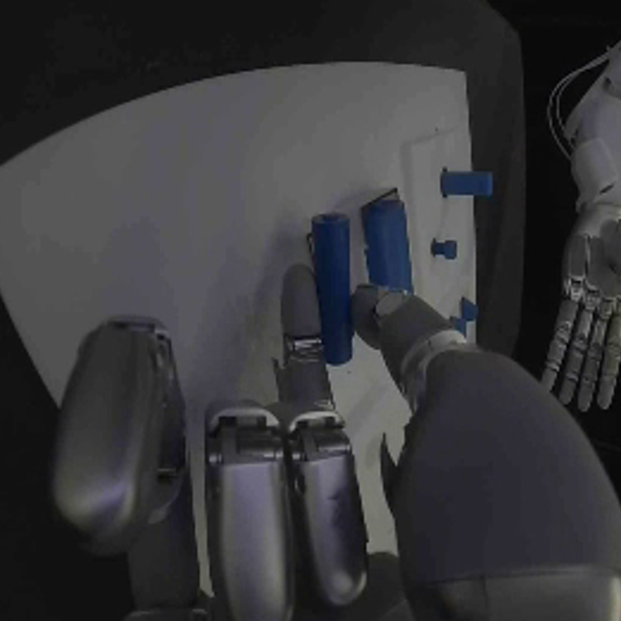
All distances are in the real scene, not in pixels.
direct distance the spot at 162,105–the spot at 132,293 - 5.8 cm
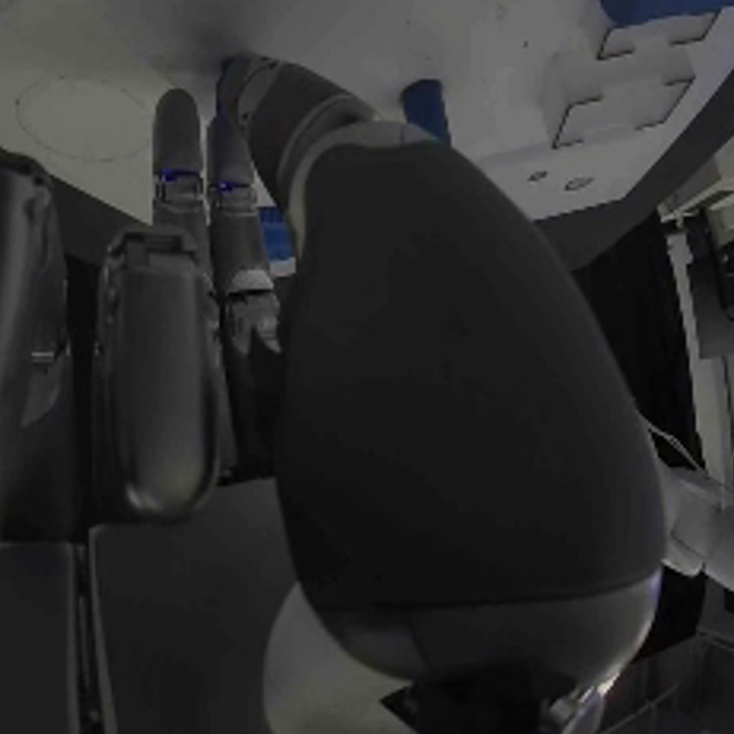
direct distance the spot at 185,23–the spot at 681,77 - 21.1 cm
